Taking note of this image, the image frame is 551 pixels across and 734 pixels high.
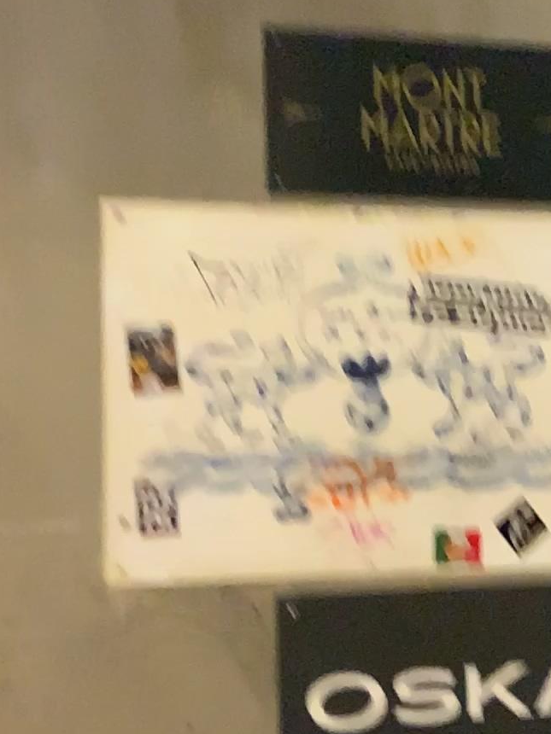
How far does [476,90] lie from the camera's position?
2.20 meters

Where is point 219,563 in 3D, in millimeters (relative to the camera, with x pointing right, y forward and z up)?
(-80, 2013, -288)

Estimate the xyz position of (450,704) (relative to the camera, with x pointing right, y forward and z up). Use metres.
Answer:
(0.27, 2.06, -0.51)

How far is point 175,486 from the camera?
202 cm

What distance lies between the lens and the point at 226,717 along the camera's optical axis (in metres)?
1.99

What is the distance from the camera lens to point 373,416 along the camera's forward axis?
209cm

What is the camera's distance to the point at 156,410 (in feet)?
6.65

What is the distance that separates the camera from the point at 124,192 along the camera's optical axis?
2061 millimetres

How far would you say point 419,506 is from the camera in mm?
2088

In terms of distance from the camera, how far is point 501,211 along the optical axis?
218cm

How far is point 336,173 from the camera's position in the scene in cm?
213
